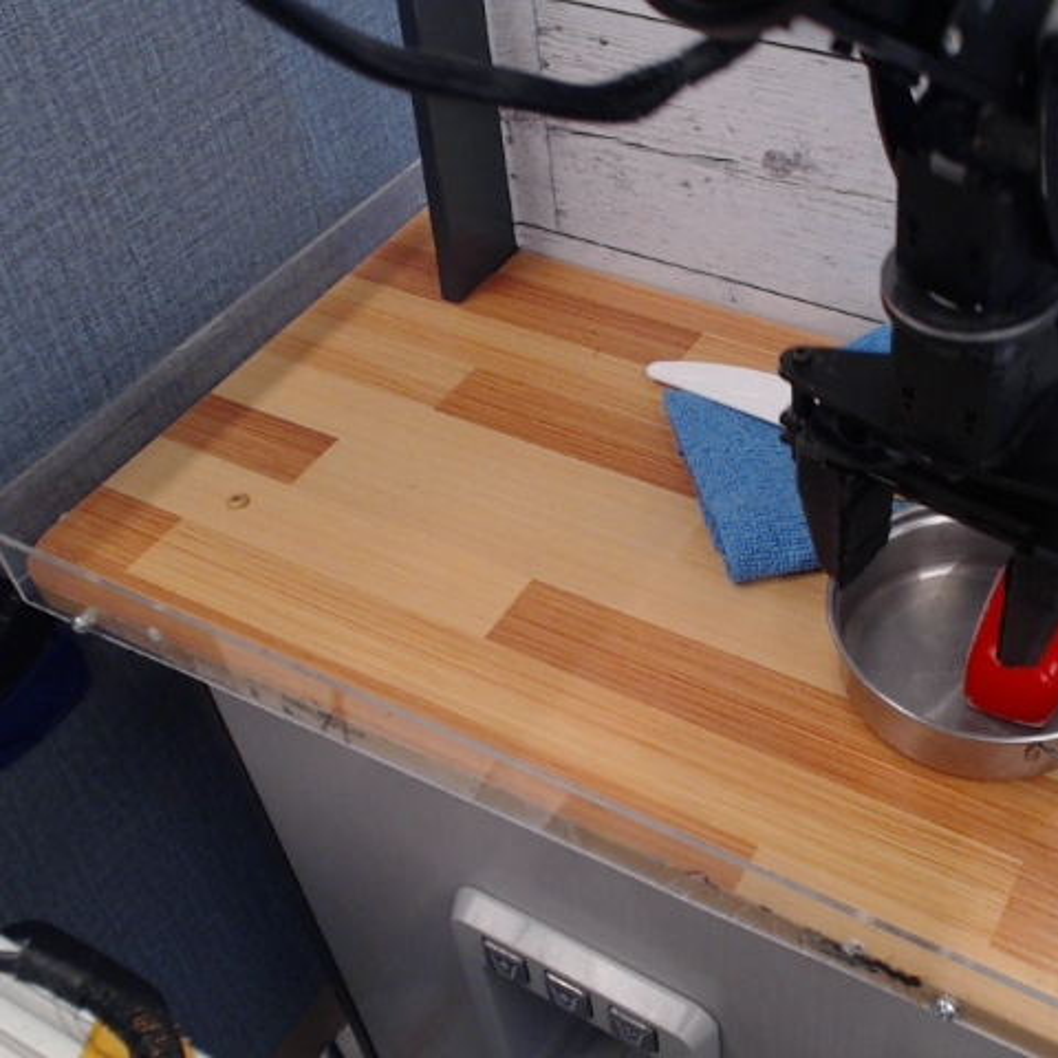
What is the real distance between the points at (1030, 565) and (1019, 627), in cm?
2.5
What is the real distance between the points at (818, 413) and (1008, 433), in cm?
5.5
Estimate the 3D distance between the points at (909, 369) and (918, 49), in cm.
10.5
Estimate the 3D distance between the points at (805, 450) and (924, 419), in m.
0.041
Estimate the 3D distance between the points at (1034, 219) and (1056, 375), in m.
0.063
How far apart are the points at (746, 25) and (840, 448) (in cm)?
17.1
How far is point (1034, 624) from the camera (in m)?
0.335
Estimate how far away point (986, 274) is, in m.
0.275
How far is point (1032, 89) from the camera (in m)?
0.240
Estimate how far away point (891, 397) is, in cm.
32.0
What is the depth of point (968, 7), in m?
0.213
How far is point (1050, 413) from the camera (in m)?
0.327
